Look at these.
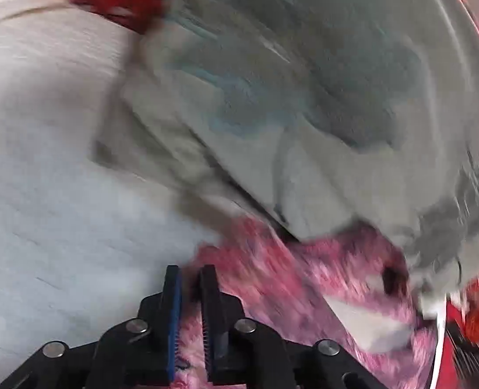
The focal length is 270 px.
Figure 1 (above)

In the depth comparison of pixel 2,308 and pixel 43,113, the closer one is pixel 2,308.
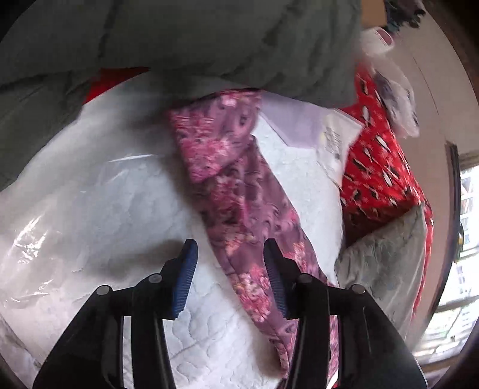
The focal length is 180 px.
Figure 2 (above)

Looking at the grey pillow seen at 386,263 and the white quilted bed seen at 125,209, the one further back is the grey pillow.
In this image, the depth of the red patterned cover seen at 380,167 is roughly 35.0 cm.
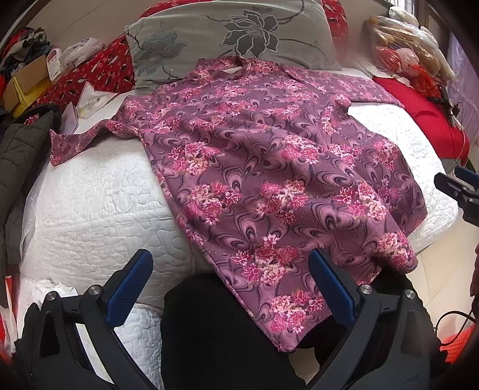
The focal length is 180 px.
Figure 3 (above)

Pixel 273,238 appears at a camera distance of 20.4 cm.
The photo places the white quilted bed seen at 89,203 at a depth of 25.1 cm.
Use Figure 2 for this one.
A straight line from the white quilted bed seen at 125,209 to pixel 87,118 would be 7.4 cm long.
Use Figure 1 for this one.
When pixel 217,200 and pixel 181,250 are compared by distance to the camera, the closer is pixel 181,250.
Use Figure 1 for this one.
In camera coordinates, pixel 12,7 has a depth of 13.1 cm.
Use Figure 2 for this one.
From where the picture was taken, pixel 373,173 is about 36.2 cm away.
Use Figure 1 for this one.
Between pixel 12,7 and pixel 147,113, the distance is 18.9 cm.
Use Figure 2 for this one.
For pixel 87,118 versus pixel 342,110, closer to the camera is pixel 87,118.
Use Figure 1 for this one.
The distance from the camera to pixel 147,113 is 13.6 cm.
